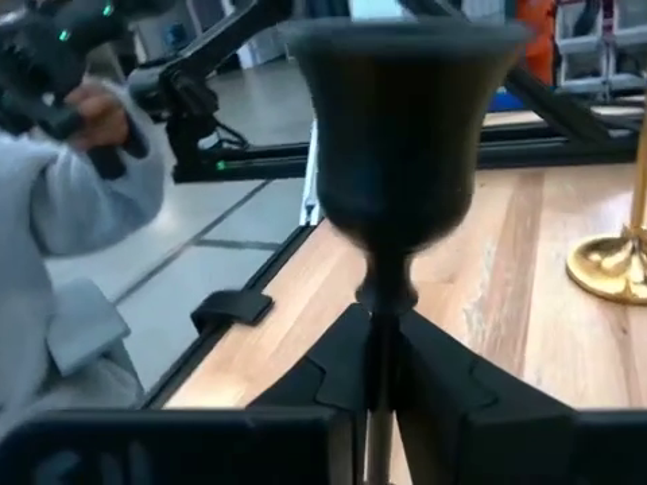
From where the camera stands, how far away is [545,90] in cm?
36.6

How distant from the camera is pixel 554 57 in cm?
180.3

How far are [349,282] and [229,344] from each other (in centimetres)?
9.2

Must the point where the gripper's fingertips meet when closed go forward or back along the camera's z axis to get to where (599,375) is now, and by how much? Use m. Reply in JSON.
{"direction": "forward", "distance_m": 0.088}

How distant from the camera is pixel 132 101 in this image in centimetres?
51.8

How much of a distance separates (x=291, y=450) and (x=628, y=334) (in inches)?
9.31

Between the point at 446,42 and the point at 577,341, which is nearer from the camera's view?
the point at 446,42

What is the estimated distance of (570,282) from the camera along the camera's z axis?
10.03 inches

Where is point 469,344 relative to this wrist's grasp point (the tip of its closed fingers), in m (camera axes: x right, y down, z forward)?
(0.066, 0.036, 0.124)

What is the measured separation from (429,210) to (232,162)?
550 millimetres

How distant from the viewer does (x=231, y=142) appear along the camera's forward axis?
60.8 cm

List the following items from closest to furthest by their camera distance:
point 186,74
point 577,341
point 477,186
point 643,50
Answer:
point 577,341 → point 477,186 → point 186,74 → point 643,50

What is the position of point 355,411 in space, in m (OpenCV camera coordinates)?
(0.004, 0.024, 0.061)

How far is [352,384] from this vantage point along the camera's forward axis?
2.58 inches

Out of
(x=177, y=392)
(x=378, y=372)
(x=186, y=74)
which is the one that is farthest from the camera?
(x=186, y=74)

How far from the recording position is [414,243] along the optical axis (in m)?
0.077

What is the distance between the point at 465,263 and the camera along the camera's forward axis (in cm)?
29.6

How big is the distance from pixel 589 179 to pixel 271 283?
0.273 meters

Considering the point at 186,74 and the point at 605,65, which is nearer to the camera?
the point at 186,74

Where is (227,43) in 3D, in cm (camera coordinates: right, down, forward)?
(-12.1, -25.1, 55.4)

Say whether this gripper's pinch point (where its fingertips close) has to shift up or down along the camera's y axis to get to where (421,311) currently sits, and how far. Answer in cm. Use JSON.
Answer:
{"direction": "down", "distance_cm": 2.3}

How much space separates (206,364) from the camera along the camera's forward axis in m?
0.270

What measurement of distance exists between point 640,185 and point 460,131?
0.215 meters

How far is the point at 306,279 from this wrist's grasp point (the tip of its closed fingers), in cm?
21.7

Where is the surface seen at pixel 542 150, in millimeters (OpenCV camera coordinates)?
(197, -83, 386)

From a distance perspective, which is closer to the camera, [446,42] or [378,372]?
[446,42]

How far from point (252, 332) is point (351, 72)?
9.52 inches
